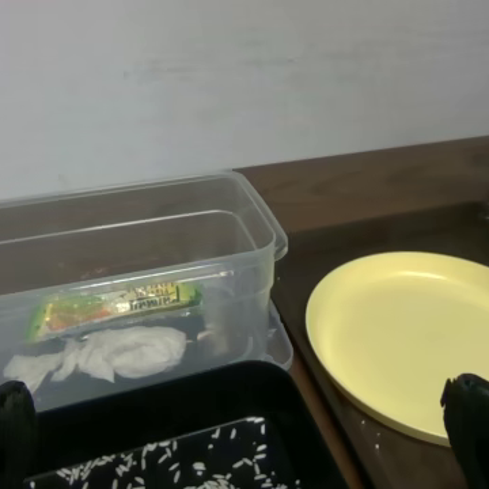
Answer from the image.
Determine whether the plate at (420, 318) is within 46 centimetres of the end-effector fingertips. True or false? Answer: true
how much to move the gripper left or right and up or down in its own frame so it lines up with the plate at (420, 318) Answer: 14.4 centimetres right and 13.0 centimetres down
